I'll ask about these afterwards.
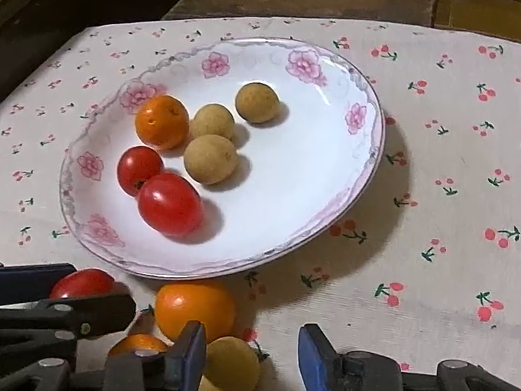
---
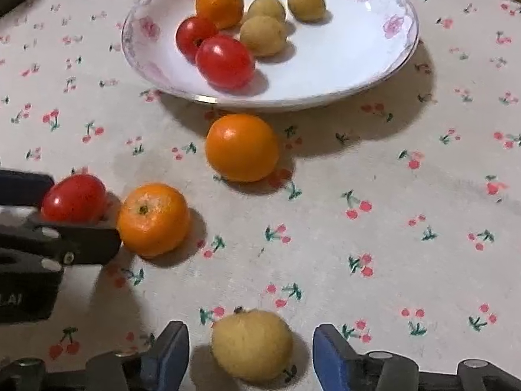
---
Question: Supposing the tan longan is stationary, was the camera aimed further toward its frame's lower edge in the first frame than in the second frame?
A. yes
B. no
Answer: A. yes

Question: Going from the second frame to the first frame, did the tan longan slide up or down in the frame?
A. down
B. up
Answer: B. up

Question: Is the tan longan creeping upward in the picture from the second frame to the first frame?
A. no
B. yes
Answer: B. yes

